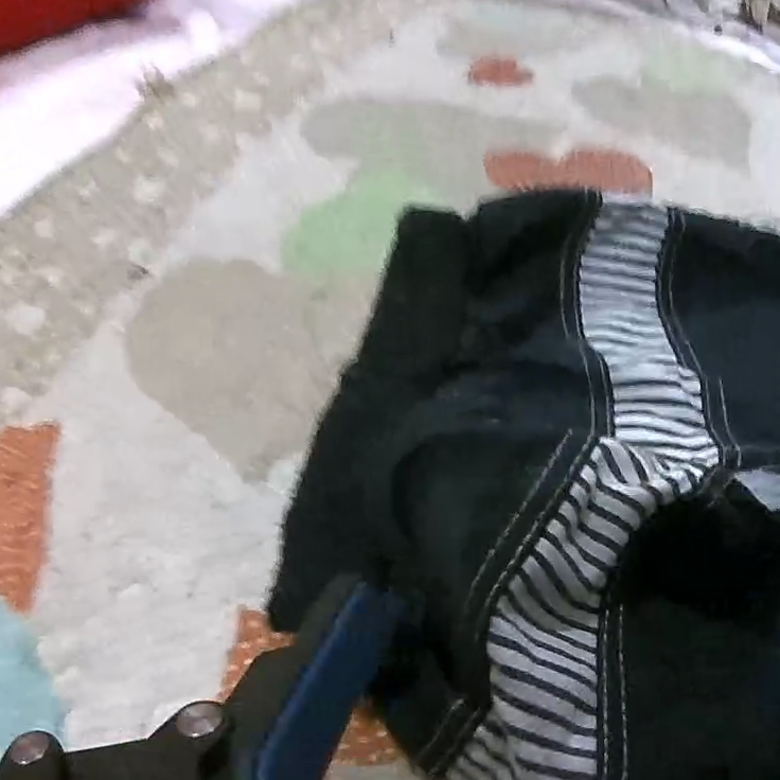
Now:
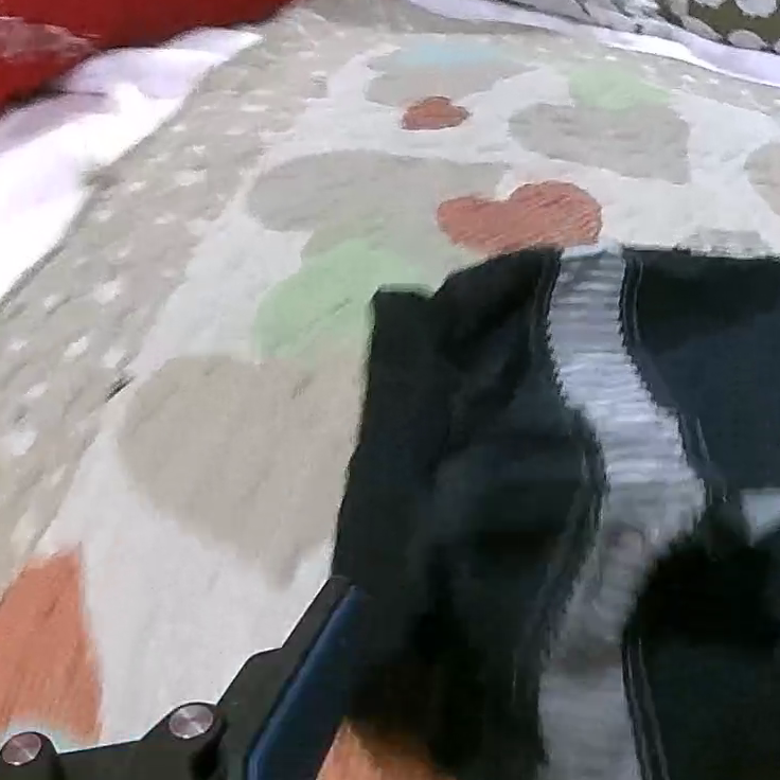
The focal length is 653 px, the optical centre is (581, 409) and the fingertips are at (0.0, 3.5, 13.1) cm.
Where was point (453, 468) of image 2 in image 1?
[449, 393]
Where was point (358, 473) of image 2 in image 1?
[350, 386]
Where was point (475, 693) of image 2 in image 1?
[423, 630]
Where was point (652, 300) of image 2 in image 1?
[691, 263]
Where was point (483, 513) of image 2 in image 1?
[472, 441]
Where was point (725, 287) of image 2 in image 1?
[770, 264]
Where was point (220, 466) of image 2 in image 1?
[216, 365]
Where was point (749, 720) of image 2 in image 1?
[727, 708]
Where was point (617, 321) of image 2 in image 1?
[652, 275]
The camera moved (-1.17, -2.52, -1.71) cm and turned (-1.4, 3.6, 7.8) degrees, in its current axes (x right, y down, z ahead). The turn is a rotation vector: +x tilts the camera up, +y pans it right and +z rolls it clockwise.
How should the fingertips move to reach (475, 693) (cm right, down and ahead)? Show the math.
Match in image 1: (423, 630)
Lens distortion: significant, but it mostly cancels in the depth
Without the rotation = (423, 630) rotated by (1.4, -3.6, -7.8) degrees = (411, 638)
Parallax in x = 411 - 475 = -64 px
Pixels from centre = 411 - 581 = -170 px
Depth = (focal length * move right - pixels from centre * move ahead) / parallax = (653 * (-1.17) - (-170) * (-1.71)) / (-64) = (-764.01 - 290.7) / (-64) = -1054.71 / (-64) = 16.5 cm
Right of the camera: about -2.9 cm
Down from the camera: about 7.8 cm
From the fingertips = (right, down, depth) - fingertips = (-2.9, 7.8, 16.5) - (0.0, 3.5, 13.1) = (-2.9, 4.3, 3.4) cm
Between the fingers? no
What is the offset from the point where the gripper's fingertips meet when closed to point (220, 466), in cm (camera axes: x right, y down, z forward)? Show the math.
Match in image 1: (216, 365)
Lens distortion: too large to triangulate
Depth by eye: about 22.7 cm
Right of the camera: about -14.1 cm
Down from the camera: about 2.3 cm
From the fingertips = (right, down, depth) - fingertips = (-14.1, 2.3, 22.7) - (0.0, 3.5, 13.1) = (-14.1, -1.2, 9.6) cm
Between the fingers? no
